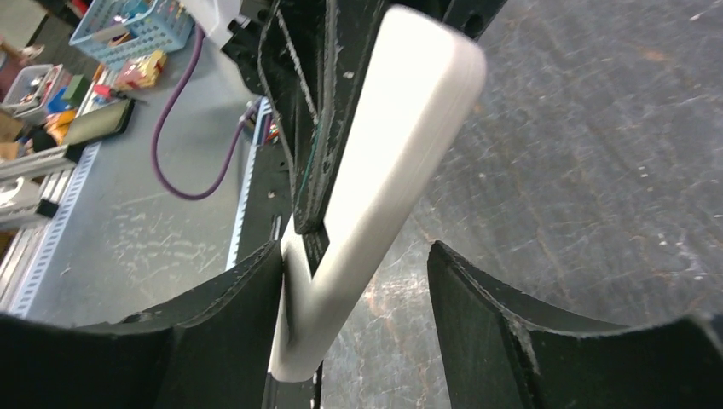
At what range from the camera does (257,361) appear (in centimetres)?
10.4

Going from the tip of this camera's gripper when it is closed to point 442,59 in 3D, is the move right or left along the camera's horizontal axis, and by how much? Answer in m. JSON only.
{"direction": "right", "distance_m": 0.020}

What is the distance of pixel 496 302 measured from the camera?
0.277 ft

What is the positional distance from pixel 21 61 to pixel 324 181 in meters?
4.01

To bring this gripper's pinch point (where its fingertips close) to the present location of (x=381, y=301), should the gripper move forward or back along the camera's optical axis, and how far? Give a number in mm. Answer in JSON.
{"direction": "forward", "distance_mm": 195}

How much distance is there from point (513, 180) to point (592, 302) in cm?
12.4

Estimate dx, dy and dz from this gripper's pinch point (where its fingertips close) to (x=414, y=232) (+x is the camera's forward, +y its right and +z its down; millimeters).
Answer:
(213, 56, 9)

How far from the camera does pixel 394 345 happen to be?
12.71 inches

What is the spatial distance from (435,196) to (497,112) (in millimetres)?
115

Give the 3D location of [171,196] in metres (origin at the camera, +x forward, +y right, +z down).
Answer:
(0.517, -0.265, -0.013)

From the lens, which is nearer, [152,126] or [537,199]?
[537,199]

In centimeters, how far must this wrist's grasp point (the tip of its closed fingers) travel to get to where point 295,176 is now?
4.0

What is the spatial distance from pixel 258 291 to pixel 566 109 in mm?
367

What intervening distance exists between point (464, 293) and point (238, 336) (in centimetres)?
5.6

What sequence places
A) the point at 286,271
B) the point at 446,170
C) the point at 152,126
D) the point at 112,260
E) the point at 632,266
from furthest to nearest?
the point at 152,126, the point at 112,260, the point at 446,170, the point at 632,266, the point at 286,271

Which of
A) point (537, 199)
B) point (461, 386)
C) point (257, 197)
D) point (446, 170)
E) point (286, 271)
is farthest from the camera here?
point (257, 197)

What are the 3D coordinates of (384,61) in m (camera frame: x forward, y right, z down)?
(0.101, 0.007, -0.040)

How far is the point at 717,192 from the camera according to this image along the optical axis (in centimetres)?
28.5

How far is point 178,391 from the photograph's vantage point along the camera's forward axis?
0.202ft

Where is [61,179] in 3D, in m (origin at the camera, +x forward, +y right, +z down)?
(0.647, -0.528, -0.047)

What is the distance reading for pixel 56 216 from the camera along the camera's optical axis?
60.2 centimetres

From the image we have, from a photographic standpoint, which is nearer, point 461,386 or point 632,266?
point 461,386

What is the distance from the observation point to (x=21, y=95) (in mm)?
2566

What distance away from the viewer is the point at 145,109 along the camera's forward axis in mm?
648

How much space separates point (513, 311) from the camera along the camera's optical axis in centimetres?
7.8

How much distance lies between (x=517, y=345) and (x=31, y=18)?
5.26 metres

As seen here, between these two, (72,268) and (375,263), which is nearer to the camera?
(375,263)
